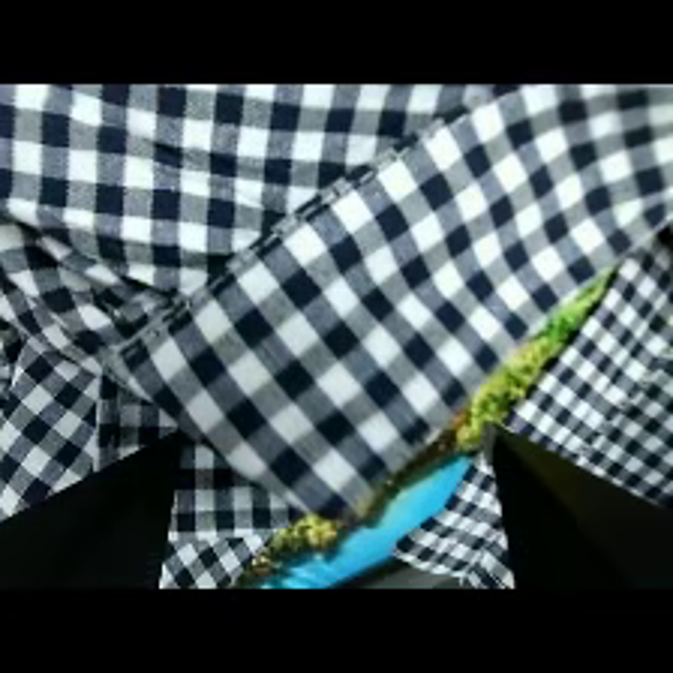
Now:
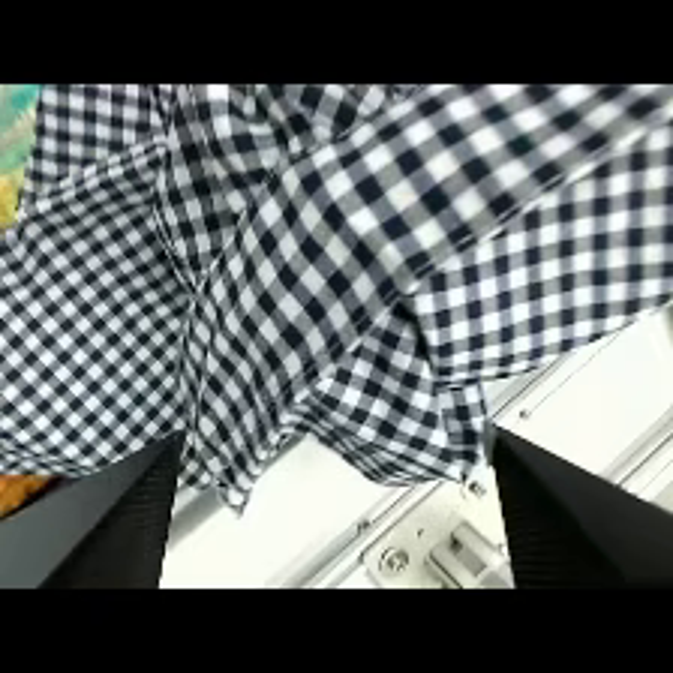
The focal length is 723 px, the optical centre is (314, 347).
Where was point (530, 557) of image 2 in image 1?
on the gripper
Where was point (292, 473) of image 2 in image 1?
out of view
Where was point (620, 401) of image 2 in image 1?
out of view
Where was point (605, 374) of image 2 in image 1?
out of view
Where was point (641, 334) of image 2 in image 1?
out of view
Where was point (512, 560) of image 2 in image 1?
on the gripper
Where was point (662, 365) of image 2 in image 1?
out of view
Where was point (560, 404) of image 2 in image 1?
out of view
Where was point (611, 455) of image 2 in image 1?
out of view
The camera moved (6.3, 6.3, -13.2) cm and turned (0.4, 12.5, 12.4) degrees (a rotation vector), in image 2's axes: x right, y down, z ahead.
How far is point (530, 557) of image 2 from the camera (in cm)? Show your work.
Same point in image 1: it moves with the camera, so can't triangulate
Estimated depth ≈ 10.5 cm
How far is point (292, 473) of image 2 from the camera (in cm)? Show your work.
Same point in image 1: out of view, so can't triangulate
Estimated depth ≈ 43.4 cm
